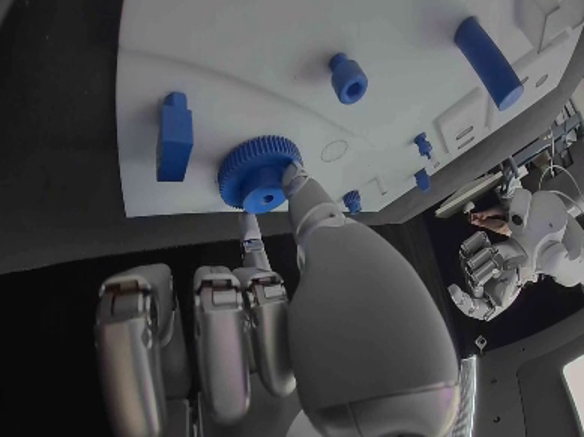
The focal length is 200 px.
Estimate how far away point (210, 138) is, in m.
0.096
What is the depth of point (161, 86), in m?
0.060
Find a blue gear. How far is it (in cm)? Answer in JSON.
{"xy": [249, 179], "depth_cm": 12.0}
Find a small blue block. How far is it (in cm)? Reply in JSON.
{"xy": [174, 149], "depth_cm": 6.2}
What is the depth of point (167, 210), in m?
0.132
